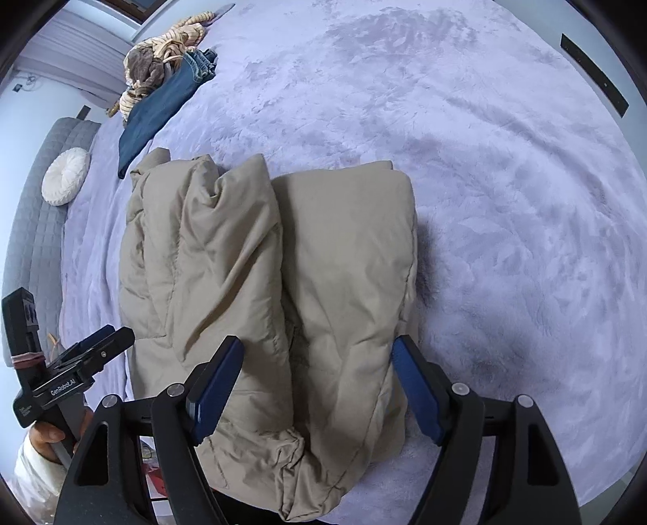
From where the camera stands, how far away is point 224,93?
0.376 m

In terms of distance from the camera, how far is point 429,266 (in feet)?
0.617

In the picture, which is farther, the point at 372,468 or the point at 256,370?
the point at 372,468

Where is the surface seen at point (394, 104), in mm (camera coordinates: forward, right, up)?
(233, 91, 201)

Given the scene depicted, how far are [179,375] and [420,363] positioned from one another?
0.159 meters

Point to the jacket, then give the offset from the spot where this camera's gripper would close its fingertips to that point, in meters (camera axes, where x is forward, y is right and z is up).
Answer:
[283, 283], offset (0.028, -0.022, 0.032)

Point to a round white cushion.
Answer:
(67, 176)

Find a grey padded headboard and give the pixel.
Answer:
(37, 234)

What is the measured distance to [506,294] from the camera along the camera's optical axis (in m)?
0.153

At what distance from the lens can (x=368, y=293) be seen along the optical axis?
12.3 centimetres

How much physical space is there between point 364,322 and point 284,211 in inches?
3.30

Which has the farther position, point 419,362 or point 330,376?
point 330,376

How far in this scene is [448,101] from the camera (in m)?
0.203

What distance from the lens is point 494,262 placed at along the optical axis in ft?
0.531

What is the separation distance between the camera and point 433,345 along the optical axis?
17.6cm

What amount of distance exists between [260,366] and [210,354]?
3.3 cm

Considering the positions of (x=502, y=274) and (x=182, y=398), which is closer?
(x=182, y=398)

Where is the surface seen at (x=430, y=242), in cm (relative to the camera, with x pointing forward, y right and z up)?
(19.1, 9.4, 2.8)

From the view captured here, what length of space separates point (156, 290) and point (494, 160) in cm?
31.7

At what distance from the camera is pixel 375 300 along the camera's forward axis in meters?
0.121
